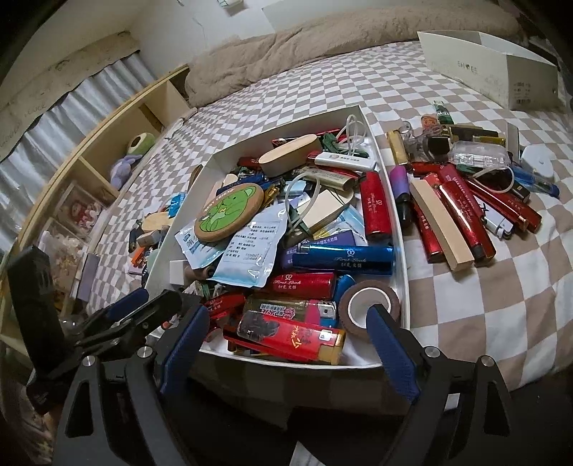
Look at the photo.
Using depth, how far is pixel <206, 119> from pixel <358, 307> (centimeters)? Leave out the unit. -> 93.9
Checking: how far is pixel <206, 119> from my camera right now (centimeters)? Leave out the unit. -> 77.0
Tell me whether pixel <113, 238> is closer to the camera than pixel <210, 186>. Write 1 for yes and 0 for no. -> 0
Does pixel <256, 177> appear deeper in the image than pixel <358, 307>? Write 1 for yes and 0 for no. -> 1
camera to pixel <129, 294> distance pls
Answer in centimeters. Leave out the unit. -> 19.2
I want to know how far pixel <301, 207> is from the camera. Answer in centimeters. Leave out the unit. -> 22.8
